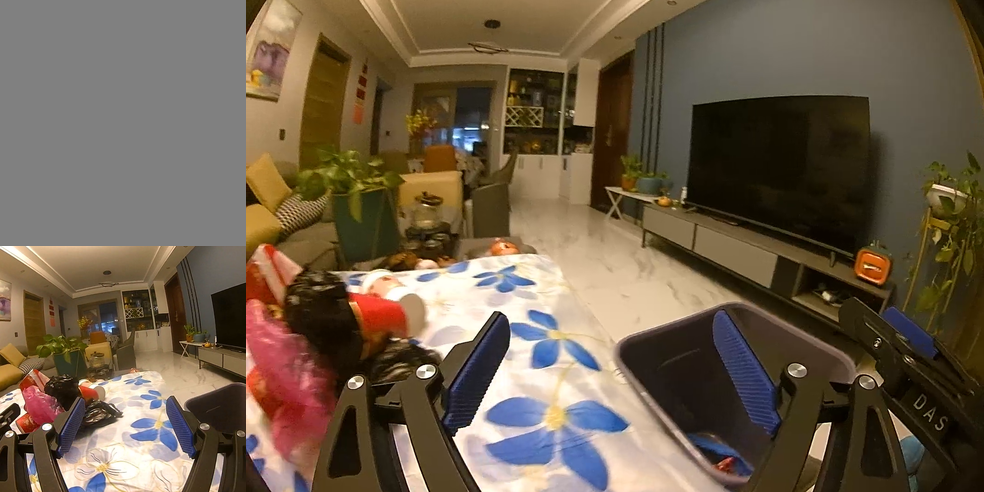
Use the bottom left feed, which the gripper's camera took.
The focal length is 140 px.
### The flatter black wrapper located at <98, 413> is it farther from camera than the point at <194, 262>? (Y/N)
N

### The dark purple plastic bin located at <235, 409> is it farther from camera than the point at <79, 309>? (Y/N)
N

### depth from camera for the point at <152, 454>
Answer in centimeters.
Approx. 17.0 centimeters

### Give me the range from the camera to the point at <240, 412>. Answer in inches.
Approx. 11.5 inches

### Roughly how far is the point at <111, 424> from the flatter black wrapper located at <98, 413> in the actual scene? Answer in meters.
Approx. 0.033 meters

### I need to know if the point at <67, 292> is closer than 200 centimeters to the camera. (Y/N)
N

